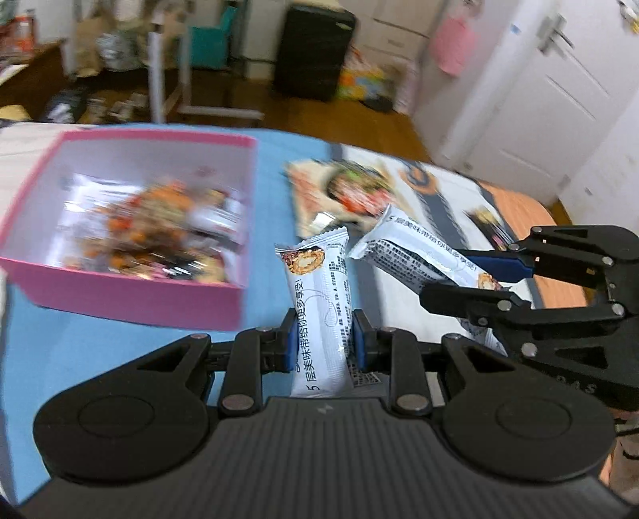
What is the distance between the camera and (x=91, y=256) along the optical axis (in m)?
0.274

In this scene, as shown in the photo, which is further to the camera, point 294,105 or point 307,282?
point 294,105

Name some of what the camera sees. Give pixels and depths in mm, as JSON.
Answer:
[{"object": "noodle packet", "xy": [344, 192], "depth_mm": 412}, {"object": "white snack bar wrapper", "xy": [320, 304], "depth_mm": 141}, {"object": "dark snack bar", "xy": [491, 228], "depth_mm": 496}, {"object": "black suitcase", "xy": [316, 52], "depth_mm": 1252}, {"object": "pink box", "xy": [132, 296], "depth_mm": 231}]

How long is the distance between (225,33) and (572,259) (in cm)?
153.2

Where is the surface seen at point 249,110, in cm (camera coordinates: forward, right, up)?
(131.7, -35.6, 66.3)

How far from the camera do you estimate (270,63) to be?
145.1 centimetres

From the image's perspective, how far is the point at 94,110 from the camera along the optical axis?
1.006 meters

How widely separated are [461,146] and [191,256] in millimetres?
1408

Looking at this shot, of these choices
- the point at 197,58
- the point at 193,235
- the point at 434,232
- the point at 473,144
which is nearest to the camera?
the point at 193,235

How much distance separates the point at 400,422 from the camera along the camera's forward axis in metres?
0.054

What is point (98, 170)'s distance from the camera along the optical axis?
0.334 meters

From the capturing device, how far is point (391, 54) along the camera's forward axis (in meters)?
1.492

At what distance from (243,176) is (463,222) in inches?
15.28

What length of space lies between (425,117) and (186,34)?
129.3cm

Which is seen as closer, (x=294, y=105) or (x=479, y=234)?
(x=479, y=234)

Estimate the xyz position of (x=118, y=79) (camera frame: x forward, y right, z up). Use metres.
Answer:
(1.166, -1.121, 0.923)

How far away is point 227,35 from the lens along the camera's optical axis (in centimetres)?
113.6

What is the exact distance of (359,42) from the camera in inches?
55.64
